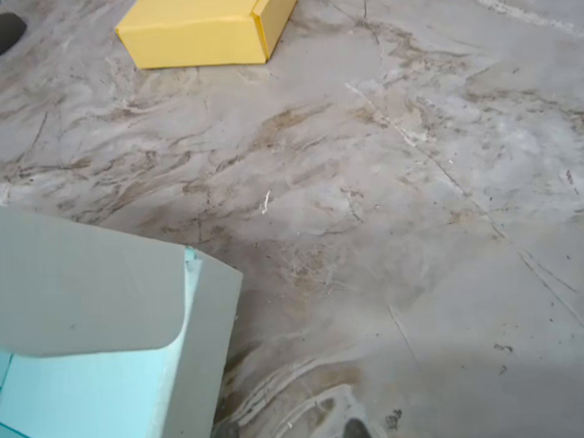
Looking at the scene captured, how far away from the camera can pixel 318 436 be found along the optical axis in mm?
191

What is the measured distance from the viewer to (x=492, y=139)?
259 mm

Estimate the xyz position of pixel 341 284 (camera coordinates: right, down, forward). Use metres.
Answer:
(0.027, 0.033, 0.231)

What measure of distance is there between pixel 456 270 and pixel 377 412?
0.258ft

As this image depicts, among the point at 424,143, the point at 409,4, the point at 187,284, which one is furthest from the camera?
the point at 409,4

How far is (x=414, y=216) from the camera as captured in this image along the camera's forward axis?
24.3 cm

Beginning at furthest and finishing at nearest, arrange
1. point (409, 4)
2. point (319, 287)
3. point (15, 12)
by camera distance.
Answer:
point (15, 12) → point (409, 4) → point (319, 287)

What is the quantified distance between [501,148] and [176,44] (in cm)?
29.3

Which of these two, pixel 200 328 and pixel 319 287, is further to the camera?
pixel 319 287

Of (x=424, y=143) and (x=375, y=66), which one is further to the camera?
(x=375, y=66)

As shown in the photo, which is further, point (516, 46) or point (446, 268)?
point (516, 46)

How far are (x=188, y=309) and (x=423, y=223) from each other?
14.1 cm

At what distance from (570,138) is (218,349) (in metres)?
0.226

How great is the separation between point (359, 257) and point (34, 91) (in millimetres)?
429

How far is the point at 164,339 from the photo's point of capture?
5.75 inches

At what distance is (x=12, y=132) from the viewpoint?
42.4cm

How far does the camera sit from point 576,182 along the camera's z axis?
227mm

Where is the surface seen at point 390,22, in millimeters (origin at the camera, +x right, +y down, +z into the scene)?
(85, -160, 358)

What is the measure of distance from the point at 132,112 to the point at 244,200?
174 millimetres

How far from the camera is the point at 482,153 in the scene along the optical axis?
0.835ft

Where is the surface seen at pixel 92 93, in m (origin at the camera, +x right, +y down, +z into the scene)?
(-0.207, -0.122, 0.428)

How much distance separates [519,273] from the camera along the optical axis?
0.208 m

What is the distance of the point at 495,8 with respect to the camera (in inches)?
13.06
